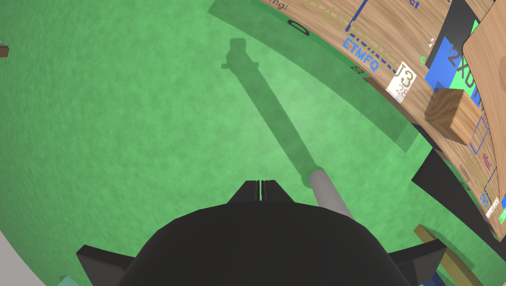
The straight-line distance between the gripper tips and the cube is 215 mm.
In the wrist camera view, aligning the jaws with the spot at (354, 16) takes a move of 99 mm to the right and 139 mm up.
Relative to the jaws, the side-to-side position of the spot at (343, 38) is 86 mm to the right.
For alignment with the spot at (451, 47), the direction of travel is right.
